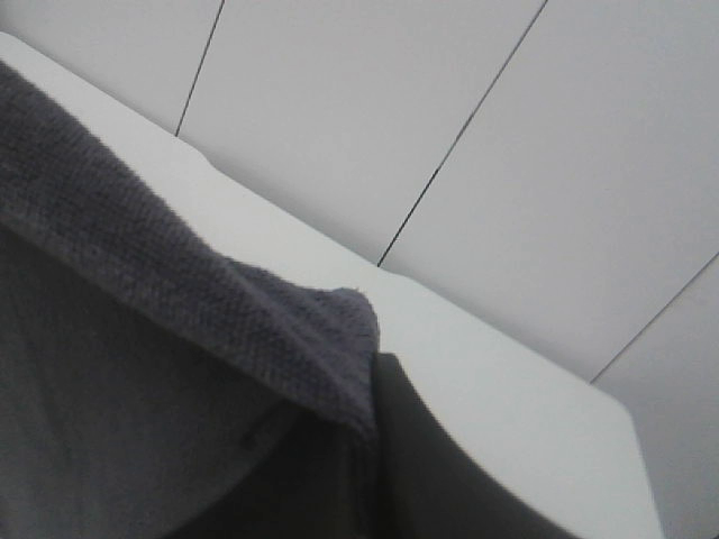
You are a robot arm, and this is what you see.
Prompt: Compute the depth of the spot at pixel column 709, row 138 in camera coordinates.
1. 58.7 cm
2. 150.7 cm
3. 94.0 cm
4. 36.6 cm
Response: 1. 58.7 cm

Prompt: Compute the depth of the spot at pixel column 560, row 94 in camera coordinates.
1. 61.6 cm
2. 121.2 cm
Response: 1. 61.6 cm

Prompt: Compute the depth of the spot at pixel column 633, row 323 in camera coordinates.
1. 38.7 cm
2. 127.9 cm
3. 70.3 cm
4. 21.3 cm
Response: 3. 70.3 cm

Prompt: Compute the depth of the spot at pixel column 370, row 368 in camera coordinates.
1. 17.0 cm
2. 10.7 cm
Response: 2. 10.7 cm

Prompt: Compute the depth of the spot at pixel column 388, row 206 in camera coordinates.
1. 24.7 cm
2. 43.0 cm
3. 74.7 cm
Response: 3. 74.7 cm

